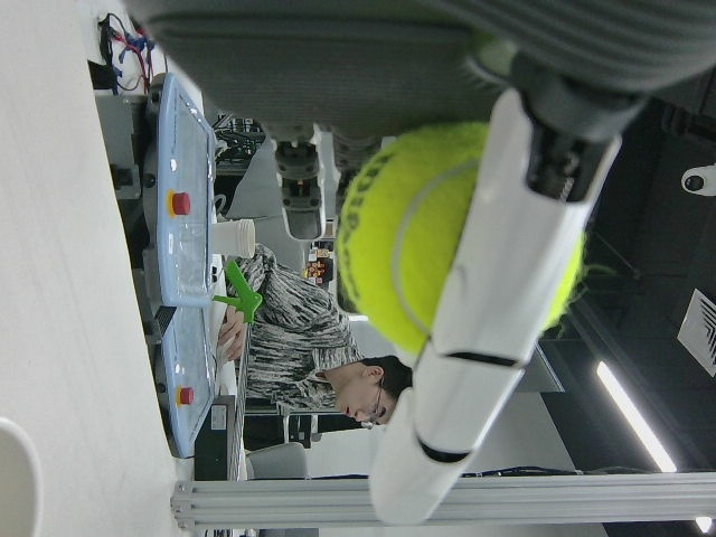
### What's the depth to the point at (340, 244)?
114 millimeters.

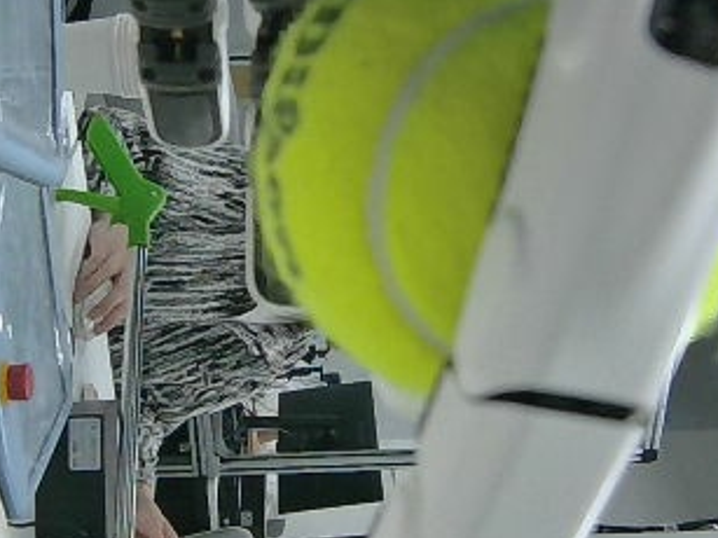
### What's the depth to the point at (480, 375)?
94 millimeters.

